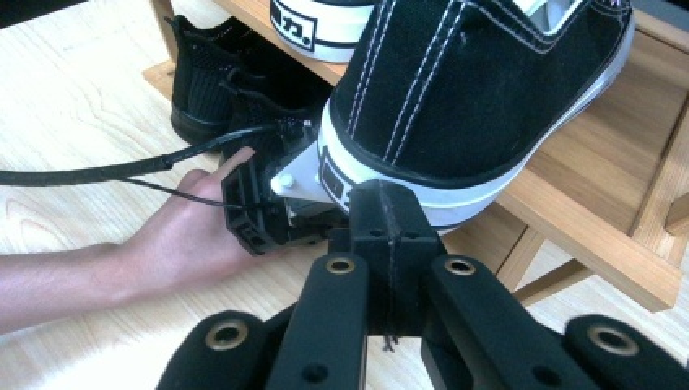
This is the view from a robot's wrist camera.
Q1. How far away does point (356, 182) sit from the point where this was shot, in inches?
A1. The camera is 4.9 in from point (356, 182).

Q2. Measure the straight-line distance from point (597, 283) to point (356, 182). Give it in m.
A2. I'd say 0.349 m.

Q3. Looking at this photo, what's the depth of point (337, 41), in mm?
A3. Estimated at 172 mm.

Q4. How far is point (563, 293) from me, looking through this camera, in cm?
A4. I'd estimate 34.1 cm.

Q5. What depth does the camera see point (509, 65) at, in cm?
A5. About 10.5 cm from the camera.

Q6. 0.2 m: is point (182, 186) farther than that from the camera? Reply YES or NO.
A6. YES.

